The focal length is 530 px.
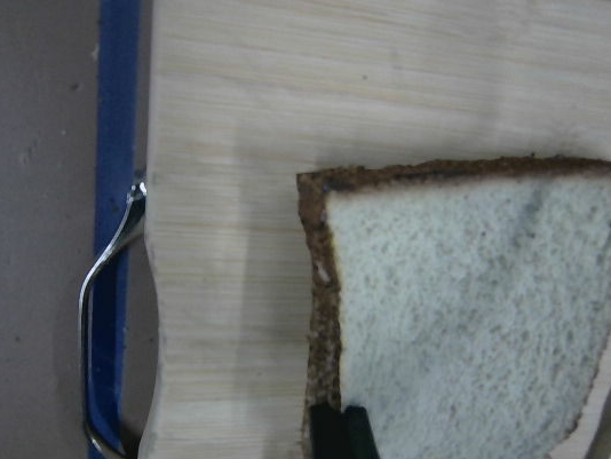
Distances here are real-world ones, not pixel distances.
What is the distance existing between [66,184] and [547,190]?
13.4cm

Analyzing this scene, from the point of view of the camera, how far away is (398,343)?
14.9cm

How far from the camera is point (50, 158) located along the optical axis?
0.480 ft

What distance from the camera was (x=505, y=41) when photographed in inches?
5.94

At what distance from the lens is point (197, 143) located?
14.0 cm

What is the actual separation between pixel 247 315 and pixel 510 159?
9.1cm

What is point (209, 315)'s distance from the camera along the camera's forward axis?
15.6cm

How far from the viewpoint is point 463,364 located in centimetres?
15.8

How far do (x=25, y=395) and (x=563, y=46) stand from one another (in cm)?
19.5

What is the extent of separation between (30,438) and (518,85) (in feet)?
0.621

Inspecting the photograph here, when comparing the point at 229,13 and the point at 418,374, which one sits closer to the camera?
the point at 229,13

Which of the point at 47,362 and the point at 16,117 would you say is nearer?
the point at 16,117

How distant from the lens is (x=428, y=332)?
15.1cm

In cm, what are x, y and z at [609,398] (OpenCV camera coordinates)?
(11.9, 6.6, 20.7)

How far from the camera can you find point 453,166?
14.9 cm

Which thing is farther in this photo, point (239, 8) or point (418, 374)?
point (418, 374)

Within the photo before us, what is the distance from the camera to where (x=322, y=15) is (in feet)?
0.450

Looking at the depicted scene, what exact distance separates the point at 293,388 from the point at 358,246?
2.36 inches

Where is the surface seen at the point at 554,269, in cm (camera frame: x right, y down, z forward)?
(7.3, 1.2, 15.8)

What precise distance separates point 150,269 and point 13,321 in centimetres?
4.4

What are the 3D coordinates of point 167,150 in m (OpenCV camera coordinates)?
(-0.036, -0.021, 0.139)
